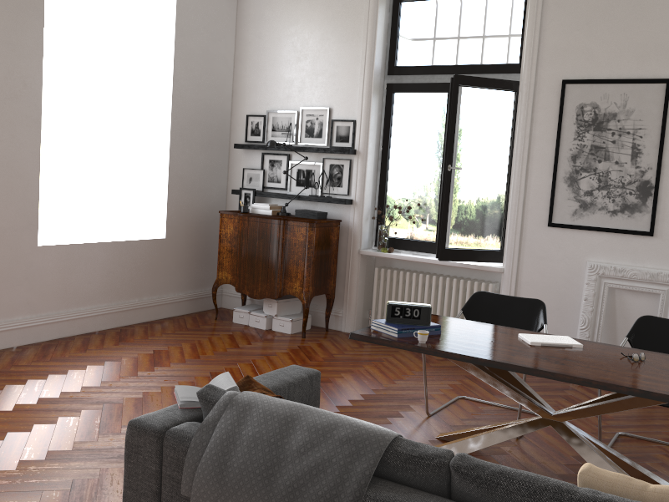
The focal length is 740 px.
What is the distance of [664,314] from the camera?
20.8 ft

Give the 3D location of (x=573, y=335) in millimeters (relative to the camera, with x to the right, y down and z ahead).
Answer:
(2162, 764, 6815)

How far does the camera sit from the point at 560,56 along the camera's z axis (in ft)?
22.1

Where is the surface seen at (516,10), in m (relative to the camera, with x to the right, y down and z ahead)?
(1.75, -2.31, 7.19)

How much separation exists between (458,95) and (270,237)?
233cm

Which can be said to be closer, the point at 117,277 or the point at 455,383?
the point at 455,383

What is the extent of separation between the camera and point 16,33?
606 centimetres

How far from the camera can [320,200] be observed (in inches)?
310

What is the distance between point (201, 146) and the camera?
324 inches

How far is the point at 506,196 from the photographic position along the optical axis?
23.8ft

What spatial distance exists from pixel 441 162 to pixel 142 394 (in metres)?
3.92

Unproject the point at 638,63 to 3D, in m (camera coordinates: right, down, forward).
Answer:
(2.59, -1.60, 6.41)

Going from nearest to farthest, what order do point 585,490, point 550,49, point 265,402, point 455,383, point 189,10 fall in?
point 585,490, point 265,402, point 455,383, point 550,49, point 189,10

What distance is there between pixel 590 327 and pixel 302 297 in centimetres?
272

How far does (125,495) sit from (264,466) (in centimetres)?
74

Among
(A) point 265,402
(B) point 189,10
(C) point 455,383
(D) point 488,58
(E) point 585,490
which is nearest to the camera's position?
(E) point 585,490

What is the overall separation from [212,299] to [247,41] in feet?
9.78

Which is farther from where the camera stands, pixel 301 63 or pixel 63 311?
pixel 301 63

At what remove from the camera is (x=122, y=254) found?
24.2 feet

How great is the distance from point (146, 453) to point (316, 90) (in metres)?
5.71

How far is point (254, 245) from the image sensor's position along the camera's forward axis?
7700mm

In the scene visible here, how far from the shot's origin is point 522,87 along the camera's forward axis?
272 inches

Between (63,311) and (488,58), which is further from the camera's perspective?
(488,58)
